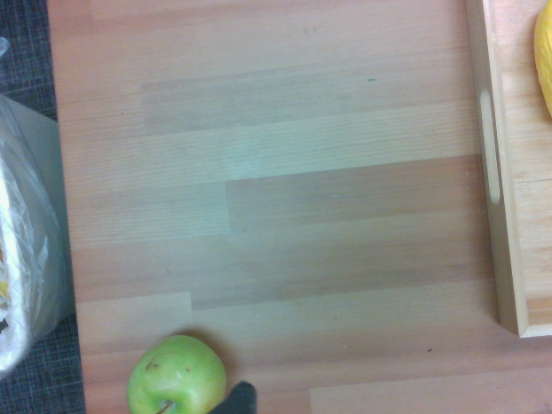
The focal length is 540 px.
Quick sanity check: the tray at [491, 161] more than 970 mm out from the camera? No.
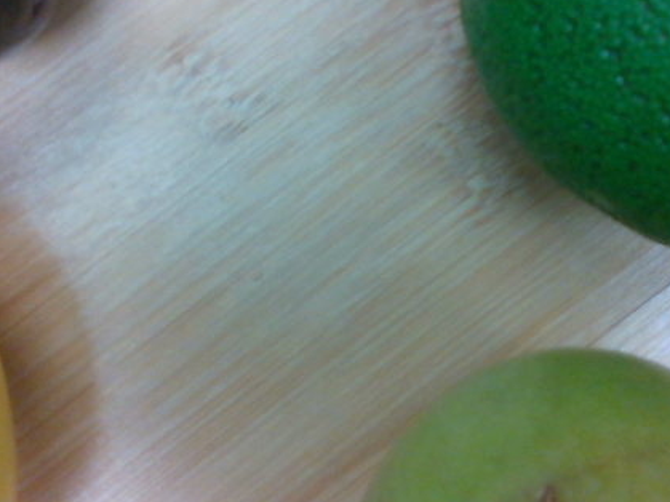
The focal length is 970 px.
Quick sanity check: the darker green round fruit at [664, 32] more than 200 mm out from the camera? No.
